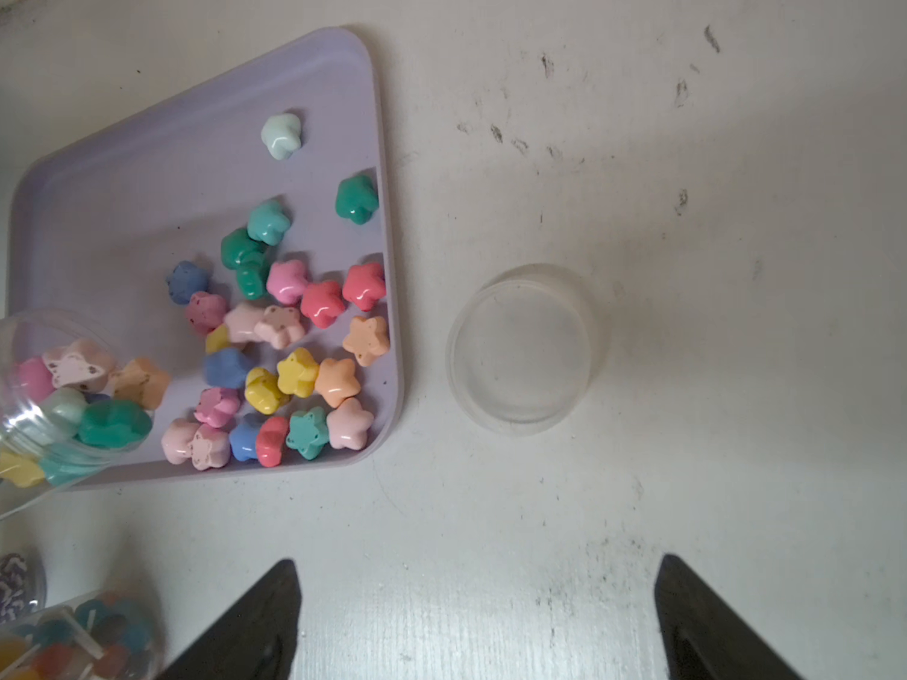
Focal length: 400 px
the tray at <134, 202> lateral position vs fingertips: left: 23.5 cm
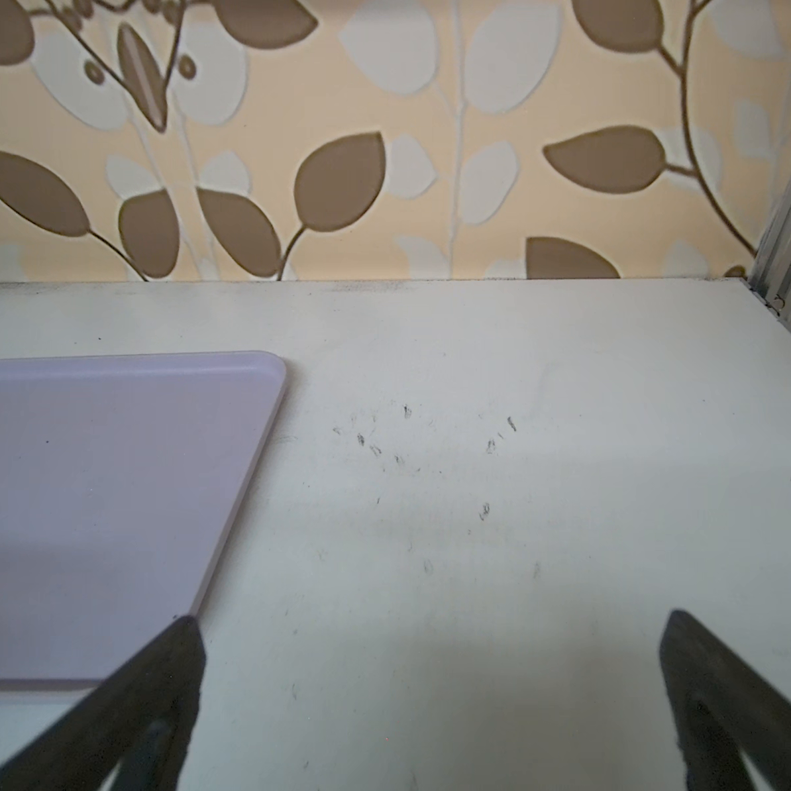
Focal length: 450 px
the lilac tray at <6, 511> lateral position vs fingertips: left: 24.3 cm
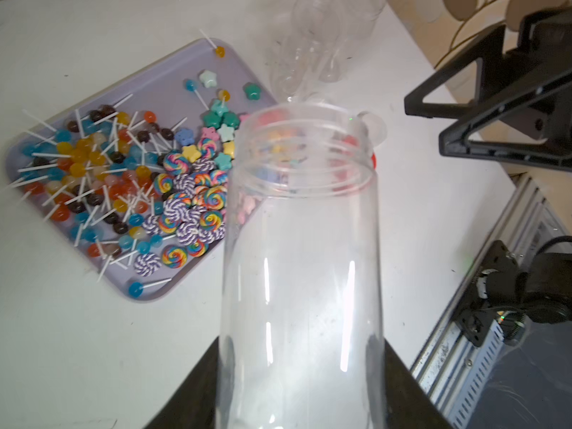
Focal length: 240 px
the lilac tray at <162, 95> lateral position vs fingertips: left: 18.6 cm
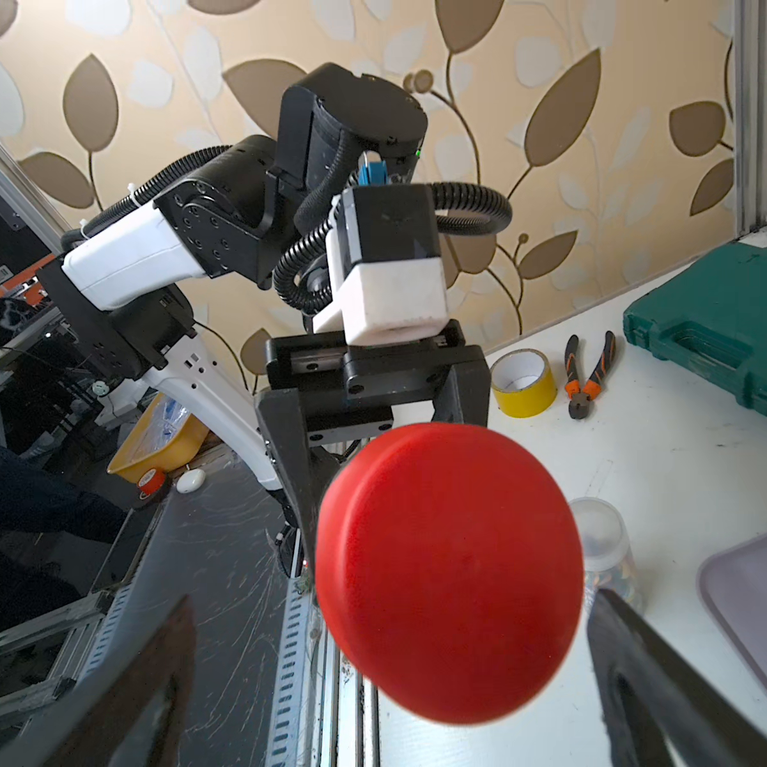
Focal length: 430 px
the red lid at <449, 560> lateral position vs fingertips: right: 1.4 cm
